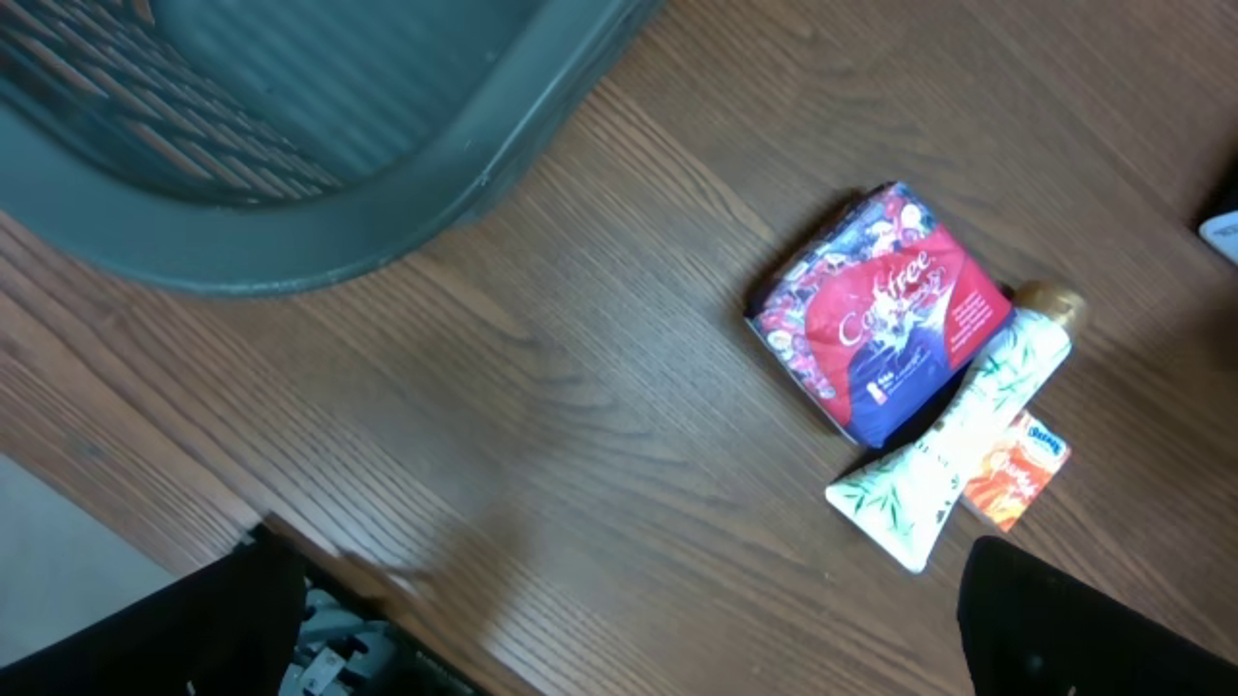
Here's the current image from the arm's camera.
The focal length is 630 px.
To bring the tube to the middle of the view, should the image content be dragged right or left? Answer in JSON.
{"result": "left"}
Counting pixel columns from the left edge, does the tube come after the middle column? Answer in JSON.
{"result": "yes"}
